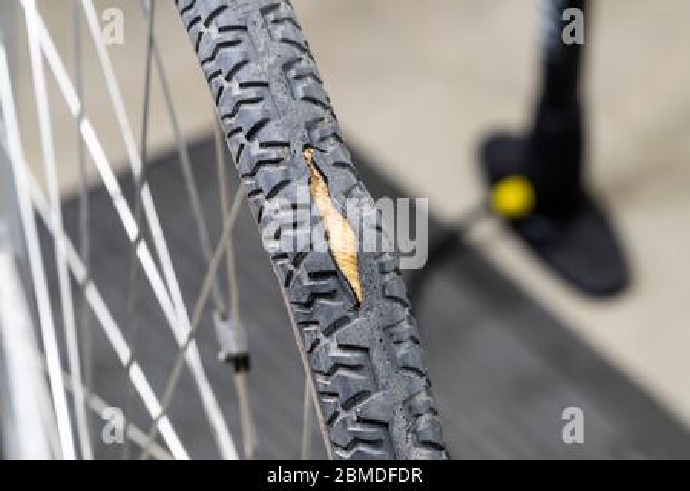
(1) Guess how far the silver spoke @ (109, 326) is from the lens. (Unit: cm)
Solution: Its depth is about 89 centimeters.
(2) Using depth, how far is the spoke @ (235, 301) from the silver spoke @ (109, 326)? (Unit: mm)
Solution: Approximately 140 millimeters.
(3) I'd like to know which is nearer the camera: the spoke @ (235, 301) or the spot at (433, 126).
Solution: It looks like the spoke @ (235, 301) is nearer.
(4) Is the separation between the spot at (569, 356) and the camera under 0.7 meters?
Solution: no
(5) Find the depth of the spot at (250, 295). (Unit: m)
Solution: The spot at (250, 295) sits about 1.11 meters away.
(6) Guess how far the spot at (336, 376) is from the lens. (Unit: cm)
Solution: Maybe 64 centimeters.
